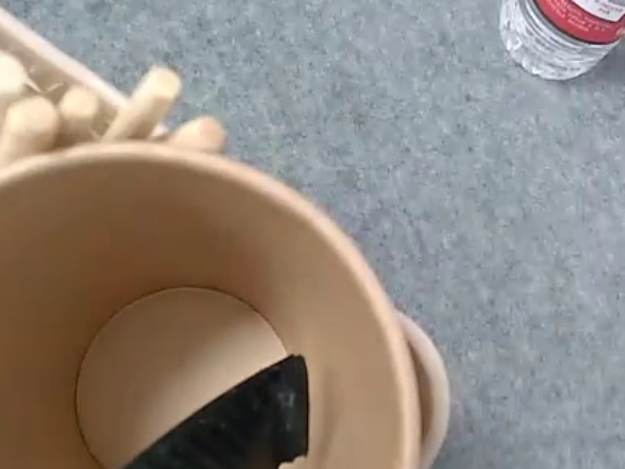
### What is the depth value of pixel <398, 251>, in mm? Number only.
286

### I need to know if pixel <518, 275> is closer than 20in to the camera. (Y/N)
Y

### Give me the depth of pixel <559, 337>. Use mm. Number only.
289

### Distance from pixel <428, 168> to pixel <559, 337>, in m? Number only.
0.098

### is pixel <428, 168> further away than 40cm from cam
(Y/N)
N

